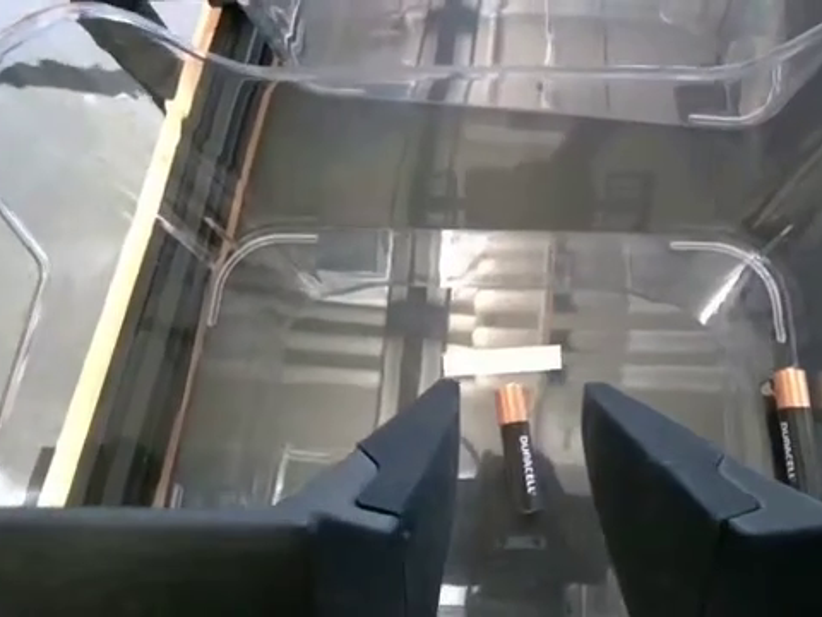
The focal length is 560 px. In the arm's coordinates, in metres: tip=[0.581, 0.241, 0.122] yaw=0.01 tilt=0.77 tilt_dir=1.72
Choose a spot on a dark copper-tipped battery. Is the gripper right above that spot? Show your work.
Dark copper-tipped battery: pixel (518, 456)
Going straight down, the gripper lands at: (539, 479)
Error right in the image ≈ -0.008 m
Error up in the image ≈ 0.008 m
Image right, in the arm's axes = (cos(yaw), sin(yaw)) = (cos(0.01), sin(0.01)) = (1.000, 0.010)
Image up, in the arm's axes = (-sin(yaw), cos(yaw)) = (-0.010, 1.000)
Move = error right × image right + error up × image up = -0.008 × (1.000, 0.010) + 0.008 × (-0.010, 1.000) = (-0.008, 0.008) m
New position = tip + move = (0.581, 0.241) + (-0.008, 0.008) = (0.573, 0.249) m
Length of the move = √((-0.008)² + 0.008²) = 0.011 m
Lined up (within 0.02 m)? 0.011 < 0.02, so yes
